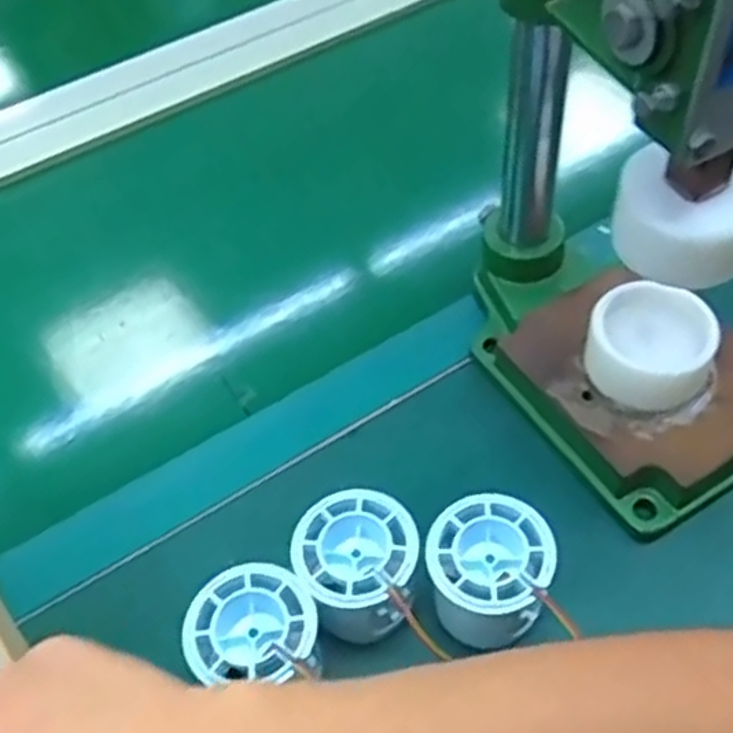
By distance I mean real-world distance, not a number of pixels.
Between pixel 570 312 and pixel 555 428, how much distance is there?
6.8 centimetres

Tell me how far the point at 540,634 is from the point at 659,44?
0.258 m

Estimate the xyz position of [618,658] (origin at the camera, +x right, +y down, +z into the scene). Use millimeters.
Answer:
(83, 96, 289)

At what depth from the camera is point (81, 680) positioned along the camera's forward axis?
287 millimetres

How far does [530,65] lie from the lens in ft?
1.388

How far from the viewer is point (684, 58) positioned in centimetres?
30.4

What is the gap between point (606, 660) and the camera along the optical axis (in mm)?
287

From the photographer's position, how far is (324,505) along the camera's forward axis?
16.00 inches

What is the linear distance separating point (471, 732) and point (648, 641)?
74 mm

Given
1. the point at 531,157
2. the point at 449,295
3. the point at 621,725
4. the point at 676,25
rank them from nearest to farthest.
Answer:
1. the point at 621,725
2. the point at 676,25
3. the point at 531,157
4. the point at 449,295

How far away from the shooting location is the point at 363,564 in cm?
40.0

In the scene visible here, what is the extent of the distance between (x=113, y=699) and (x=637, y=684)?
0.542 ft

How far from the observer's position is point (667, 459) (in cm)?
43.8

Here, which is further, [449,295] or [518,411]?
[449,295]

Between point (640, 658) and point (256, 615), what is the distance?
0.560 feet

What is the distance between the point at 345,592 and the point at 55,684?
0.132m

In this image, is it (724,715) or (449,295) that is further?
(449,295)

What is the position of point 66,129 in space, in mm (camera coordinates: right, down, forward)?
(-367, -290, 1095)

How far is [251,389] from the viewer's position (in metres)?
0.528

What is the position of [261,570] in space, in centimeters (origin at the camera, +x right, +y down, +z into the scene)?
(-4.6, 9.0, 39.3)

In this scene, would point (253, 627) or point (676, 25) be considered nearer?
point (676, 25)

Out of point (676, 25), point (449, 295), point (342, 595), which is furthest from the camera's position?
point (449, 295)

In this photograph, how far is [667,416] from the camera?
44.4 cm
